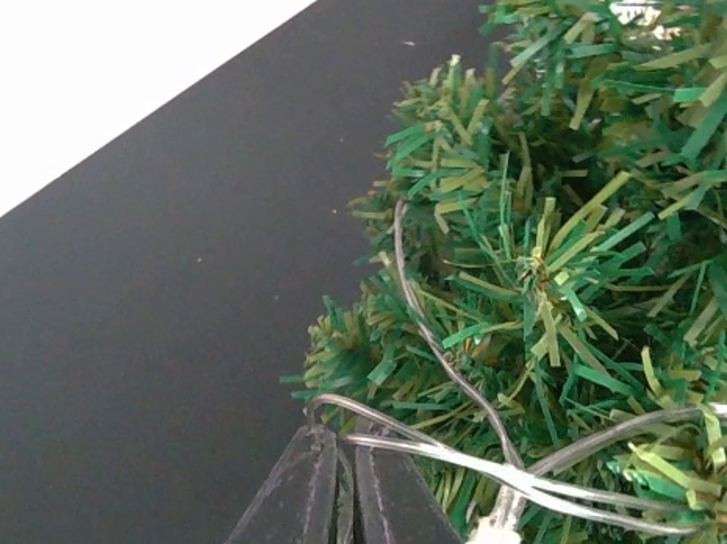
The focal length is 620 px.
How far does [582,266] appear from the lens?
0.12 m

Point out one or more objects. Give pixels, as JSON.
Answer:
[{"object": "clear wire strand", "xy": [468, 463]}]

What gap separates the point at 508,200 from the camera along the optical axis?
13.2cm

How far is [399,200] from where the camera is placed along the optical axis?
0.16 meters

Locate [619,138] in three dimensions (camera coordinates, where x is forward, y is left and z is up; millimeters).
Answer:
(122, -51, 27)

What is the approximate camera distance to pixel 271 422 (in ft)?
1.21

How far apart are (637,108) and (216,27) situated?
54.5 centimetres

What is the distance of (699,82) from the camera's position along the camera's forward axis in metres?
0.11

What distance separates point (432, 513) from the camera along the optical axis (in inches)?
2.58

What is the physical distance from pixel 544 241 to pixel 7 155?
500 millimetres

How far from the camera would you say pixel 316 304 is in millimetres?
418

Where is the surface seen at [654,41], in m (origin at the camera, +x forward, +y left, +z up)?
(0.113, -0.054, 0.043)

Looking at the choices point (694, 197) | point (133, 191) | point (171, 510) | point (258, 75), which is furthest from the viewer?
point (258, 75)

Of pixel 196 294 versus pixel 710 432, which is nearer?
pixel 710 432

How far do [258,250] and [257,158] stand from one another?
103 millimetres

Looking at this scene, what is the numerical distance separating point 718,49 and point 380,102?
45.6cm

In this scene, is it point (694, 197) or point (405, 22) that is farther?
point (405, 22)

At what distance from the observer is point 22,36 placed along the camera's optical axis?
1.484ft
